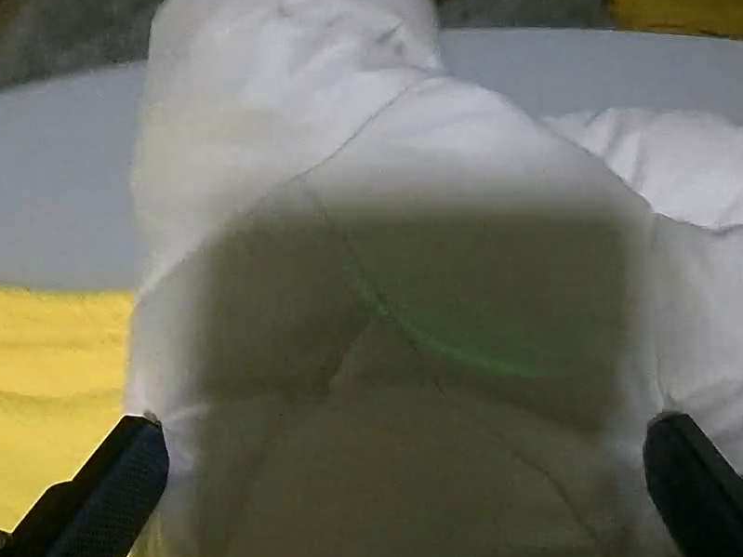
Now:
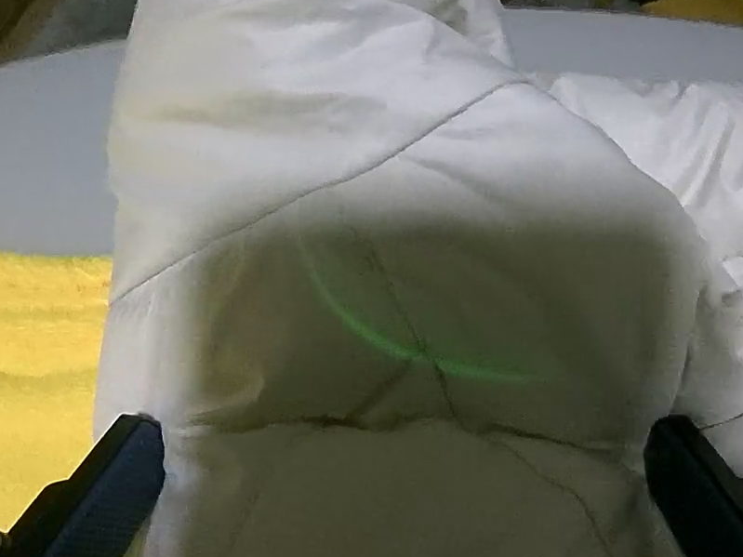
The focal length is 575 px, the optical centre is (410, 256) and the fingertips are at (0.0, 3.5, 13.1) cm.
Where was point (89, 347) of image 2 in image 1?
[111, 372]
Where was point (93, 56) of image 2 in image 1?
[91, 85]
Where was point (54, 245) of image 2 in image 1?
[67, 280]
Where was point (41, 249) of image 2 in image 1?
[55, 285]
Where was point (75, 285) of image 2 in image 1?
[90, 318]
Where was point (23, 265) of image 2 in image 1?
[40, 300]
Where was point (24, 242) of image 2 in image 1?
[38, 278]
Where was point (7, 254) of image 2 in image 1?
[23, 289]
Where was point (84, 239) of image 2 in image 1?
[90, 275]
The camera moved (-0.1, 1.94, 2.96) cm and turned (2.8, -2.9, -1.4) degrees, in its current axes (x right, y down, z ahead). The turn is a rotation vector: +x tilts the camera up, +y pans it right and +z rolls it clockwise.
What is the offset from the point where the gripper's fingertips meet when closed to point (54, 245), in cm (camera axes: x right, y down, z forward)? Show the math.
In image 1: (67, 280)
Lens distortion: too large to triangulate
Estimated depth ≈ 17.6 cm
Right of the camera ≈ -12.6 cm
Down from the camera ≈ -0.4 cm
From the fingertips = (right, down, depth) - fingertips = (-12.6, -0.4, 17.6) - (0.0, 3.5, 13.1) = (-12.6, -3.9, 4.5) cm
If I closed now, would that point be between the fingertips? no
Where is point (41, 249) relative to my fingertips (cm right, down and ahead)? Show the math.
In image 1: (55, 285)
Lens distortion: too large to triangulate
Estimated depth ≈ 17.4 cm
Right of the camera ≈ -13.1 cm
Down from the camera ≈ -0.2 cm
From the fingertips = (right, down, depth) - fingertips = (-13.1, -0.2, 17.4) - (0.0, 3.5, 13.1) = (-13.1, -3.7, 4.3) cm
If I closed now, would that point be between the fingertips? no
